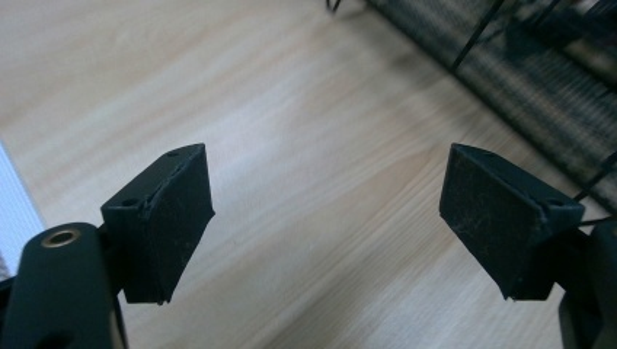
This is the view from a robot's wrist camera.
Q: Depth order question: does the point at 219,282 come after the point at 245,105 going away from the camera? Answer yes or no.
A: No
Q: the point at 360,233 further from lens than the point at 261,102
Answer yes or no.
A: No
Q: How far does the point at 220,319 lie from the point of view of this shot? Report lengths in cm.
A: 11.6
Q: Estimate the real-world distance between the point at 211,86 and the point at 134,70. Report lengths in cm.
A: 4.1
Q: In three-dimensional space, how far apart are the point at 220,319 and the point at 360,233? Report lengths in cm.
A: 6.7
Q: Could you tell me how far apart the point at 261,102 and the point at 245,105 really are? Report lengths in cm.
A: 0.9
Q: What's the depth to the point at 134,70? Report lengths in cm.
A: 16.6
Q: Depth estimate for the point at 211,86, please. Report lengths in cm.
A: 17.0
